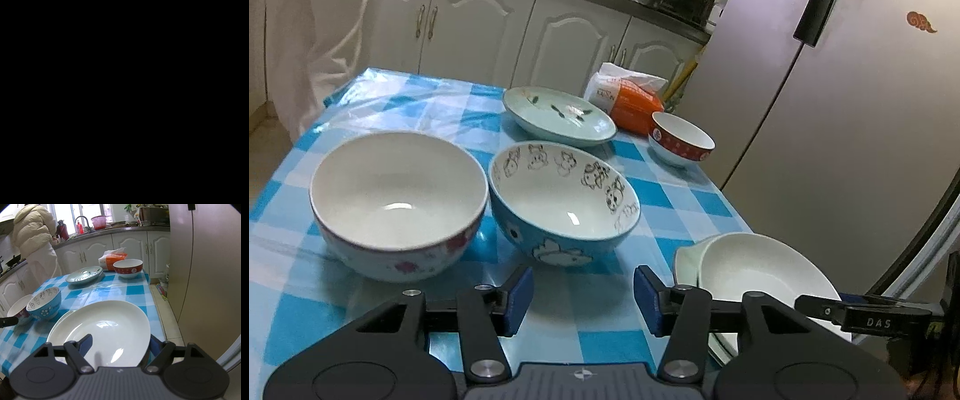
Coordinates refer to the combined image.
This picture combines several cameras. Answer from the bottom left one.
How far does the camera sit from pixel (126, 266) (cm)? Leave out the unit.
43.1

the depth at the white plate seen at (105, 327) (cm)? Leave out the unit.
19.1

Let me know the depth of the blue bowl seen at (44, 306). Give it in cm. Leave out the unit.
22.6

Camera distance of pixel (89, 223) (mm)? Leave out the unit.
1287

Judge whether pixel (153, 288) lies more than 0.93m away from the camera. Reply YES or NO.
YES

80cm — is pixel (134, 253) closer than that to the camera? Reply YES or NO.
NO

